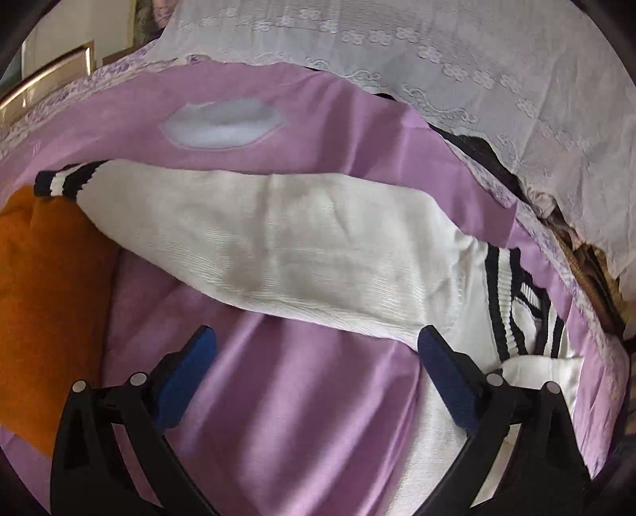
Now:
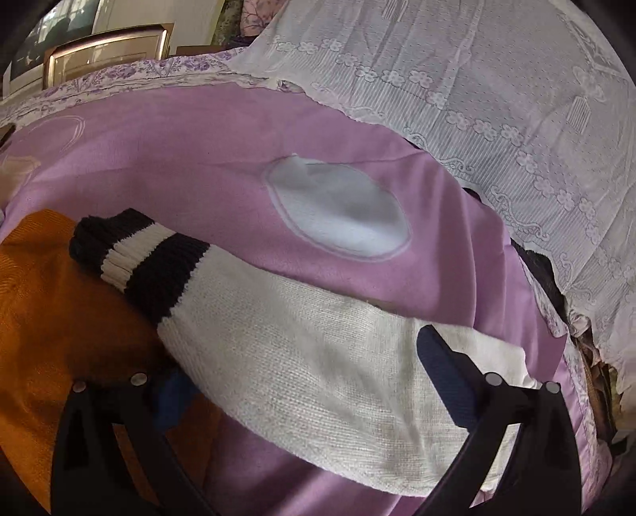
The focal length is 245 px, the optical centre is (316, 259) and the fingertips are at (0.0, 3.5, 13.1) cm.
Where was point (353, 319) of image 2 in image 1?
[214, 182]
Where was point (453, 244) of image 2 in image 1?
[336, 125]
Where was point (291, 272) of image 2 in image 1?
[169, 166]
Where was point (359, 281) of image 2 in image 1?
[225, 161]
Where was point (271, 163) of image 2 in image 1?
[168, 115]
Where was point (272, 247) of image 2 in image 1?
[159, 158]
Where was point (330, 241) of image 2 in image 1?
[205, 144]
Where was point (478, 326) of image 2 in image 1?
[357, 176]
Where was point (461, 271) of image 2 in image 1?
[341, 141]
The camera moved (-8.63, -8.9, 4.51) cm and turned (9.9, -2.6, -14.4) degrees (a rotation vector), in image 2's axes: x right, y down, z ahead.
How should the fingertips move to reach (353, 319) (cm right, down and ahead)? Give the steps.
In image 1: (214, 182)
Lens distortion: too large to triangulate
Depth by eye ~ 15.2 cm
Right of the camera = (x - centre x) * depth / focal length = (353 - 316) * 15.2 / 245 = 2.3 cm
Down from the camera = (y - centre y) * depth / focal length = (319 - 259) * 15.2 / 245 = 3.7 cm
Offset = (right, down, depth) - fingertips = (2.3, 3.7, 15.2) - (0.0, 3.5, 13.1) = (2.3, 0.2, 2.1) cm
Between the fingers? no
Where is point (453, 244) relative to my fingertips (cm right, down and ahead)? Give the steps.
In image 1: (336, 125)
Lens distortion: too large to triangulate
Depth by eye ~ 25.4 cm
Right of the camera ~ 16.1 cm
Down from the camera ~ -1.8 cm
Offset = (right, down, depth) - fingertips = (16.1, -1.8, 25.4) - (0.0, 3.5, 13.1) = (16.1, -5.3, 12.3) cm
Between the fingers? no
